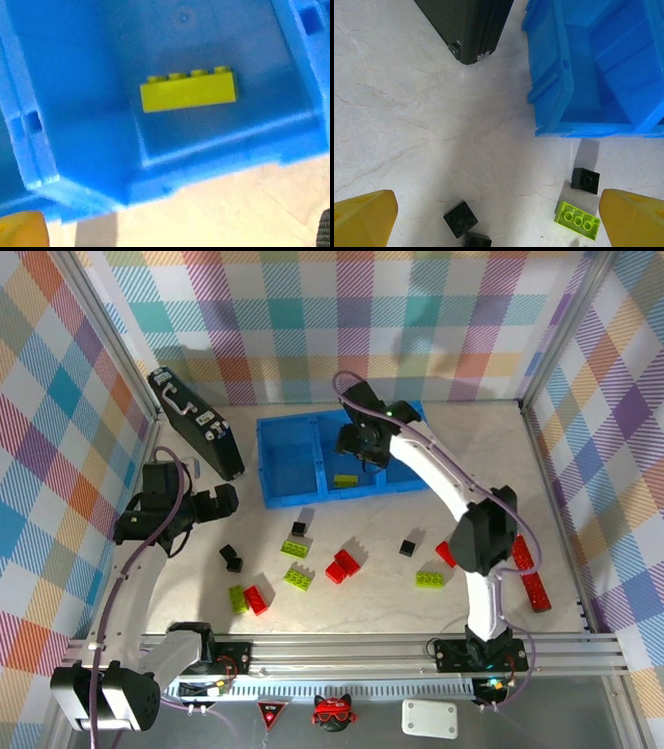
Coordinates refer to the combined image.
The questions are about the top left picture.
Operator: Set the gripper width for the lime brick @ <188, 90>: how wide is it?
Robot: Around 2.5 cm across.
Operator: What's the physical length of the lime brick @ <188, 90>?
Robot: I'd say 6.6 cm.
